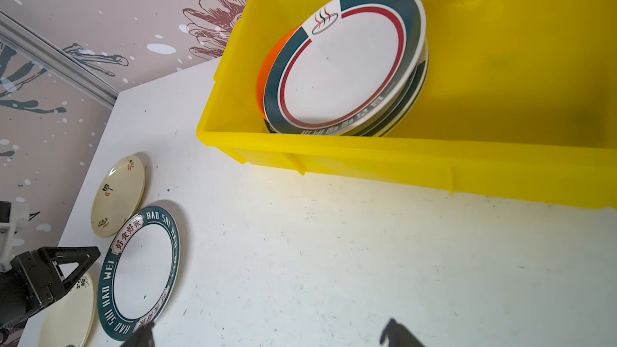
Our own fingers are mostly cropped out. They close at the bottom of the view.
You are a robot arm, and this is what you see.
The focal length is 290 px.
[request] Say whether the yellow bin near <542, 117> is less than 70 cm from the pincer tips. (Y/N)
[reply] Y
